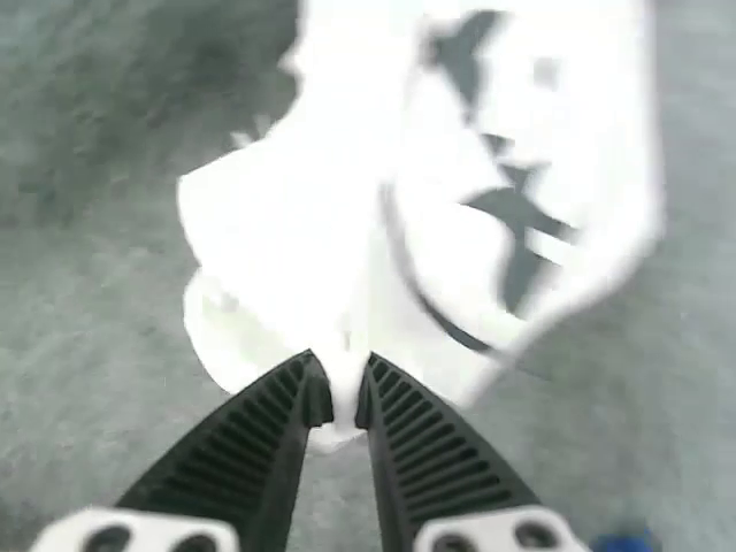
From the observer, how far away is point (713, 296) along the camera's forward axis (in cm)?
25.8

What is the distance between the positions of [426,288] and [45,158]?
0.158 metres

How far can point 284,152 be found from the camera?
7.97 inches

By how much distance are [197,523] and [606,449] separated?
0.825ft

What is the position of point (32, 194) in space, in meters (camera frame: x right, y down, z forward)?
(-0.134, -0.032, 0.201)

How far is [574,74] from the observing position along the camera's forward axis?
219mm

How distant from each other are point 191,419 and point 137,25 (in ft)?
0.532

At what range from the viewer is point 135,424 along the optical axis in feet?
0.757

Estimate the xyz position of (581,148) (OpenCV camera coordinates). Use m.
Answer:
(0.089, -0.056, 0.228)

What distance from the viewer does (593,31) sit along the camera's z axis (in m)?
0.215

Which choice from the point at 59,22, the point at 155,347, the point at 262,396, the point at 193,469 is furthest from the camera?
the point at 155,347

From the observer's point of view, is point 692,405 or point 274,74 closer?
point 274,74

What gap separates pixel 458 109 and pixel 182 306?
0.141 meters

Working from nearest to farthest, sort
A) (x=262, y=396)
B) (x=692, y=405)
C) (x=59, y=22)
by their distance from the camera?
(x=262, y=396) < (x=59, y=22) < (x=692, y=405)

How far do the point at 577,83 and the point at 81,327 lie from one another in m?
0.232

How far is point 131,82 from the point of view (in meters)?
0.196

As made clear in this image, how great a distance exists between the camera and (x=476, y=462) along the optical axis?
9.2cm

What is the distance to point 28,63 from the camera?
19.0 cm

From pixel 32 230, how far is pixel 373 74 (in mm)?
147

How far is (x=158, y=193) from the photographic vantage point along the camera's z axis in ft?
0.681

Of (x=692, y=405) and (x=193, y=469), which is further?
(x=692, y=405)

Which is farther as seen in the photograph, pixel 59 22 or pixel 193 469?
pixel 59 22

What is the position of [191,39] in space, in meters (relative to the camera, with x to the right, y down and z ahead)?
(-0.070, -0.089, 0.196)
